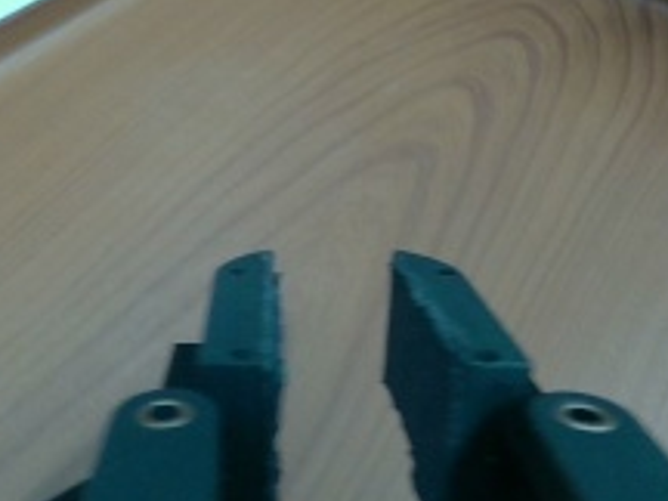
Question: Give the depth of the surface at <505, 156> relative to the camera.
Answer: 24.1 cm

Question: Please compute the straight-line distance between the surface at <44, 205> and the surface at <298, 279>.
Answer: 7.9 cm

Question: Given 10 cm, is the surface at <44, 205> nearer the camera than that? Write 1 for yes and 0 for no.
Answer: 0

